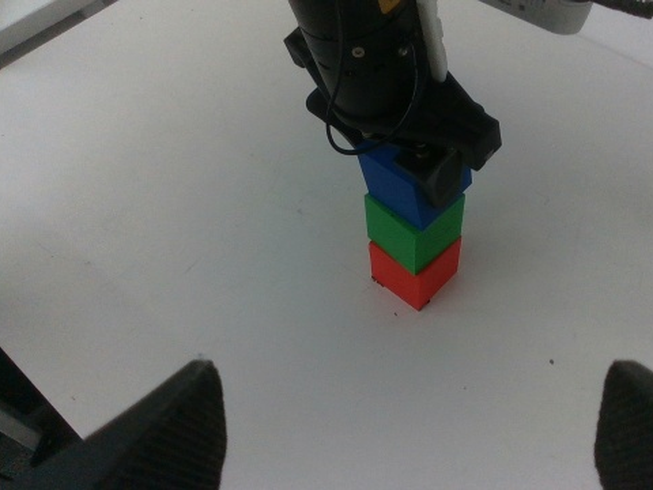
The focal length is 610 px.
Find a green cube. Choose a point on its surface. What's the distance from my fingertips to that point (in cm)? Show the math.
Where the fingertips would meet: pixel (412, 407), depth ≈ 11.9 cm
Green cube: pixel (412, 245), depth ≈ 40.0 cm
Ahead = object depth - fingertip depth = 40.0 - 11.9 = 28.1 cm
Right of the fingertips ≈ 1.6 cm
Down from the fingertips ≈ -3.0 cm
Total distance = √(ahead² + right² + down²) = √(28.1² + 1.6² + (-3.0)²) = 28.3 cm
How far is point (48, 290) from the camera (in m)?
0.50
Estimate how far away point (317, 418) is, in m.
0.43
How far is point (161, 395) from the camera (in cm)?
9.8
